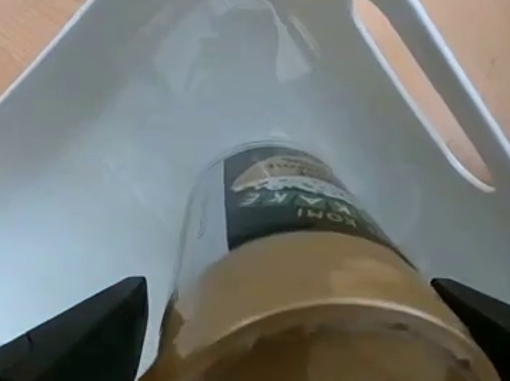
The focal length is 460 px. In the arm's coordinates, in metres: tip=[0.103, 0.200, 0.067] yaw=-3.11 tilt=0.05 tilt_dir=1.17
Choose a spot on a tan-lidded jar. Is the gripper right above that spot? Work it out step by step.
Tan-lidded jar: pixel (322, 370)
Where the gripper would land: (289, 292)
Error right in the picture: about 0.002 m
Error up in the picture: about 0.009 m (as if seen from straight overhead; perspective puts the point's pixel below the landing spot)
Picture right, in the arm's axes = (cos(yaw), sin(yaw)) = (cos(-3.11), sin(-3.11)) = (-1.000, -0.032)
Picture up, in the arm's axes = (-sin(yaw), cos(yaw)) = (0.032, -1.000)
Move = error right * picture right + error up * picture up = 0.002 * (-1.000, -0.032) + 0.009 * (0.032, -1.000) = (-0.002, -0.009) m
New position = tip + move = (0.103, 0.200) + (-0.002, -0.009) = (0.101, 0.191) m
Distance to move = sqrt((-0.002)^2 + (-0.009)^2) = 0.009 m
Lined up (within 0.02 m)? 0.009 < 0.02, so yes
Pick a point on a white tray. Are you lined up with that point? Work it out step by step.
White tray: pixel (215, 56)
Where the gripper would land: (289, 292)
Error right in the picture: about -0.023 m
Error up in the picture: about 0.047 m
Picture right, in the arm's axes = (cos(yaw), sin(yaw)) = (cos(-3.11), sin(-3.11)) = (-1.000, -0.032)
Picture up, in the arm's axes = (-sin(yaw), cos(yaw)) = (0.032, -1.000)
Move = error right * picture right + error up * picture up = -0.023 * (-1.000, -0.032) + 0.047 * (0.032, -1.000) = (0.025, -0.046) m
New position = tip + move = (0.103, 0.200) + (0.025, -0.046) = (0.128, 0.154) m
Distance to move = sqrt(0.025^2 + (-0.046)^2) = 0.052 m
Lined up (within 0.02 m)? 0.052 >= 0.02, so no
